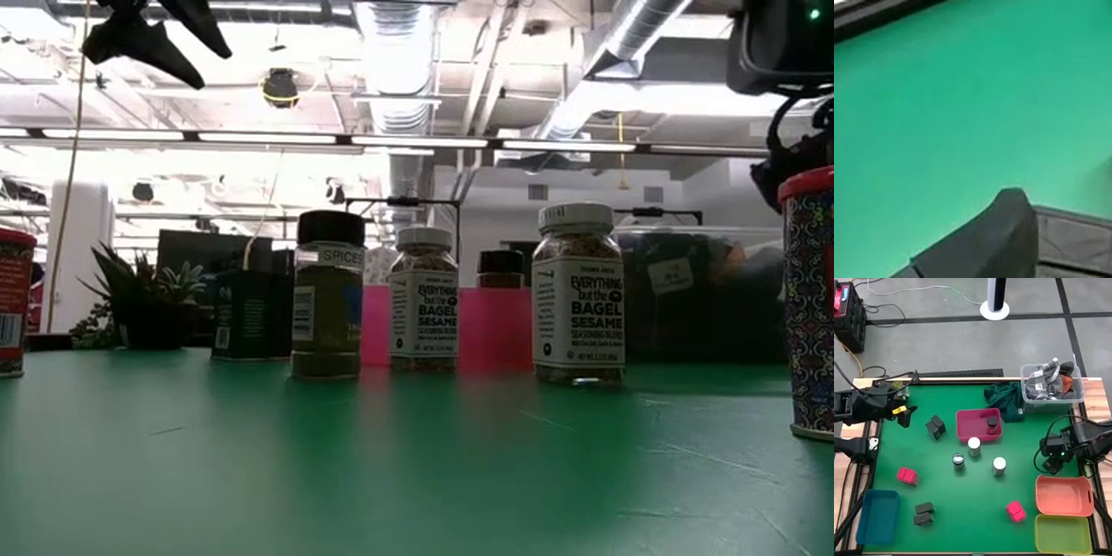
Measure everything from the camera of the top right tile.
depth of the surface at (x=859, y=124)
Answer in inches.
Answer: 16.8 inches
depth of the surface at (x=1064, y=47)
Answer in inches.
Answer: 18.4 inches
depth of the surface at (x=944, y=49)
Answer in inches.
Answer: 18.1 inches
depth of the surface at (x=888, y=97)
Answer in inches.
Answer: 17.2 inches
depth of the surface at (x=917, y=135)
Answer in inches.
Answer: 16.7 inches
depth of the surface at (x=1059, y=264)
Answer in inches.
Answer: 11.9 inches
